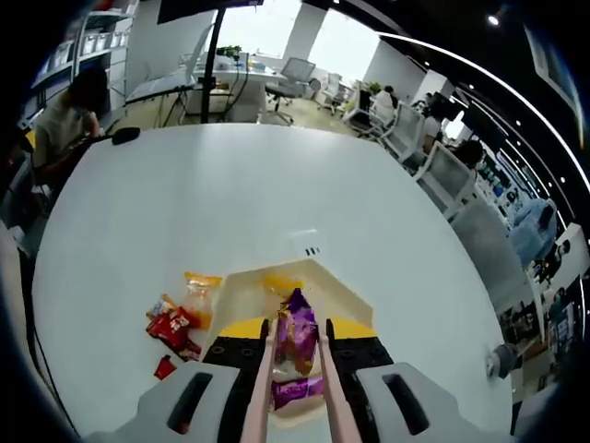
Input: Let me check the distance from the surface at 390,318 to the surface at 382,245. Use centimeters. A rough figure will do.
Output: I get 16 cm.
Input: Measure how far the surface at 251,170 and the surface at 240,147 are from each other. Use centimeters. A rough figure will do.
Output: I'd say 11 cm.
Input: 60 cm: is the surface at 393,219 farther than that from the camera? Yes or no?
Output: No
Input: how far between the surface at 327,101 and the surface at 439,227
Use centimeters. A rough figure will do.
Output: The distance is about 415 cm.
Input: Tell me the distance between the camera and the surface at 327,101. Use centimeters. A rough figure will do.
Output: I'd say 361 cm.
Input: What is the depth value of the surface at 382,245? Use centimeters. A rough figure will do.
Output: The surface at 382,245 sits about 38 cm away.
